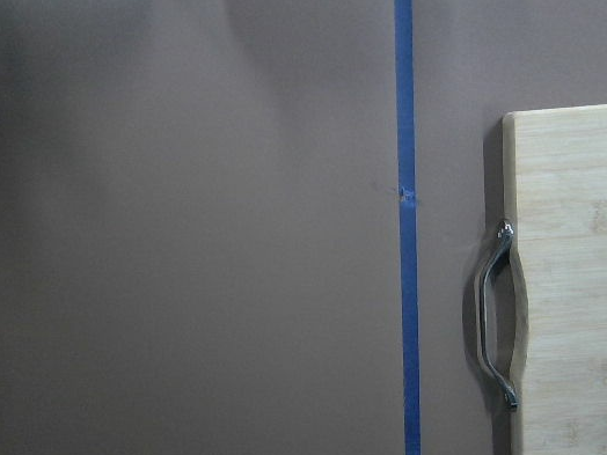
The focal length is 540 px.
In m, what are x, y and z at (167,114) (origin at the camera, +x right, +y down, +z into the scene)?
(-0.078, -0.065, 0.309)

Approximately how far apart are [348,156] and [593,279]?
0.514 feet

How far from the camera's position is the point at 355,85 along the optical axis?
307 millimetres

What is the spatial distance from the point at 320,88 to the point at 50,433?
265mm

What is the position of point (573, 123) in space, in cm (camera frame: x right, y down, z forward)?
(14.9, -5.8, 29.5)

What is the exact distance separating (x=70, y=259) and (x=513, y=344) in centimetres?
27.0

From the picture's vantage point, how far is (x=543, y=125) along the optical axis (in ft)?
0.969

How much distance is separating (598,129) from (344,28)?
0.151 m

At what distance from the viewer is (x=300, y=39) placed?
304 millimetres

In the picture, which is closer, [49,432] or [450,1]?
[450,1]

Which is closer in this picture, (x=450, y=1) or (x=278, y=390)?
(x=450, y=1)

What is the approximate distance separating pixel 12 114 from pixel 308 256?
18.8 cm

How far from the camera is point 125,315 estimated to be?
1.063 feet

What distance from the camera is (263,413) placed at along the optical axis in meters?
0.332

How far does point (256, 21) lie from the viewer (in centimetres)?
30.3

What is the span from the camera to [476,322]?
0.324 metres

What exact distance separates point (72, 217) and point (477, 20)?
0.848 ft

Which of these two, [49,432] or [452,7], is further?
[49,432]

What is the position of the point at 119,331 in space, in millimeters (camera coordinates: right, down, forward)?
(-110, 63, 325)

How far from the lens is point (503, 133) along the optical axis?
30.6 centimetres

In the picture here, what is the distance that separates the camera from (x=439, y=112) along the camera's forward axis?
309mm
